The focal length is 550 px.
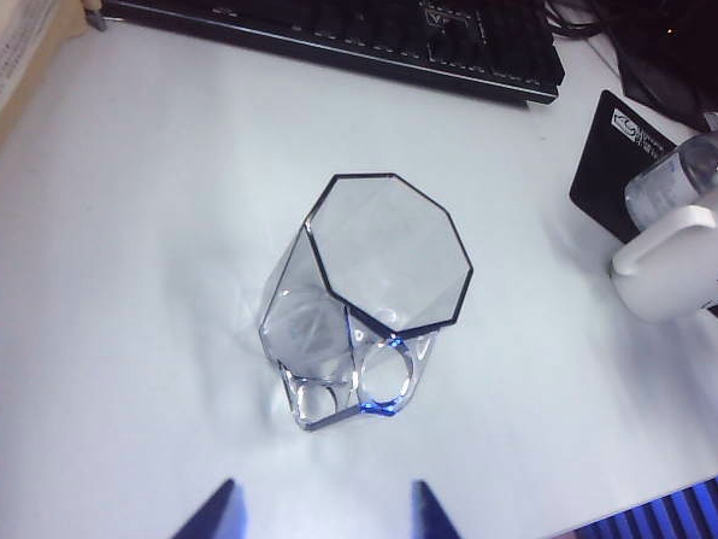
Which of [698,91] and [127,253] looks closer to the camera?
[127,253]

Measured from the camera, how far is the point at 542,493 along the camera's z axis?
33.6cm

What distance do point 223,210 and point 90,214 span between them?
7.0cm

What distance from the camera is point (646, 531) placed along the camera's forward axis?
1.068m

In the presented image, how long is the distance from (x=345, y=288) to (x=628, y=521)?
116.9 centimetres

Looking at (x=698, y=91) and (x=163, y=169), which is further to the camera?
(x=698, y=91)

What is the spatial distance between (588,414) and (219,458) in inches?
10.07

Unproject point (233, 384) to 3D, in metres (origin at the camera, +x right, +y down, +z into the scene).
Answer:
(-0.065, 0.060, 0.288)

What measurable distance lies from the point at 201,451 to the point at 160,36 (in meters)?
0.270

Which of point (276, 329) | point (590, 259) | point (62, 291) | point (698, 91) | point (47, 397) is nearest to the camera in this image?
point (47, 397)

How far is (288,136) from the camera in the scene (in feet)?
1.247

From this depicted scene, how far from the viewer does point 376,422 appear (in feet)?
1.021

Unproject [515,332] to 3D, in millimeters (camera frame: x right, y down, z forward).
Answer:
(112, 45, 388)

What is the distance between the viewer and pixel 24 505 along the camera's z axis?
0.230 metres

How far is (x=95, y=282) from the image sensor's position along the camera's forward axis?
283 mm

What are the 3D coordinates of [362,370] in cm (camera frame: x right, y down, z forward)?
(0.1, 3.9, 21.2)

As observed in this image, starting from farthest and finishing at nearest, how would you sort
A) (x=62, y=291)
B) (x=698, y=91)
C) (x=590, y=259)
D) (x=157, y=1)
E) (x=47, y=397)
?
(x=698, y=91), (x=590, y=259), (x=157, y=1), (x=62, y=291), (x=47, y=397)

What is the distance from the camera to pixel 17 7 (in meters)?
0.268

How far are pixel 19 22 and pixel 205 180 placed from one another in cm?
11.7

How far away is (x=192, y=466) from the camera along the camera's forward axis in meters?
0.262

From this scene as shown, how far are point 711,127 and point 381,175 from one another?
612 millimetres

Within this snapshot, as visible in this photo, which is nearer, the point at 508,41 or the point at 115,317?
the point at 115,317

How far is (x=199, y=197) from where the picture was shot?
32.9cm
